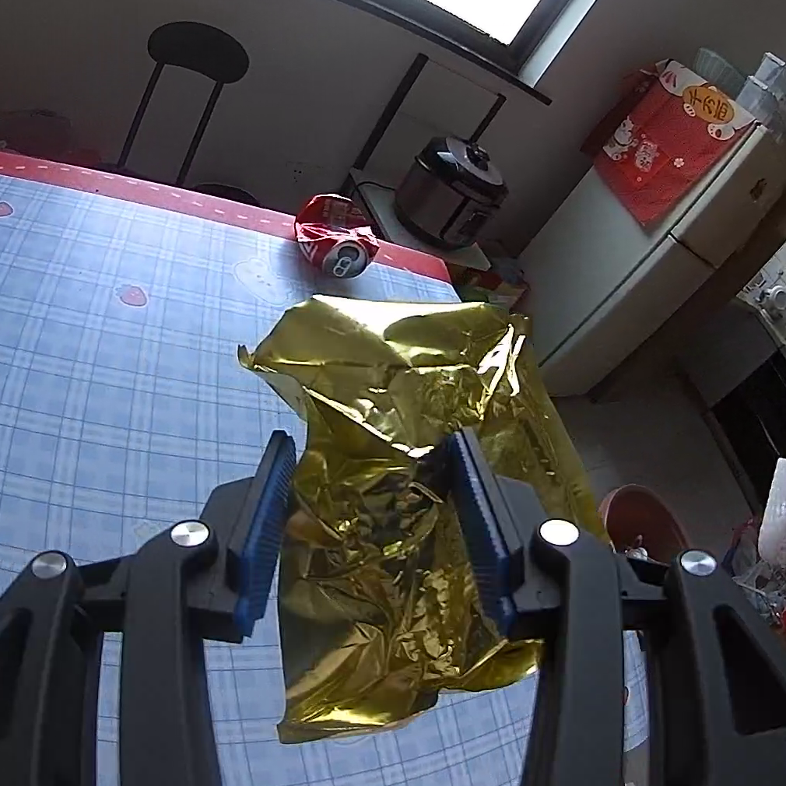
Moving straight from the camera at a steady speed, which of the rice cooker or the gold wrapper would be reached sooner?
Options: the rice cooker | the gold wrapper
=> the gold wrapper
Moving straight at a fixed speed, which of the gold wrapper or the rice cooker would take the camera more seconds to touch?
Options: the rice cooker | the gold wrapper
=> the rice cooker
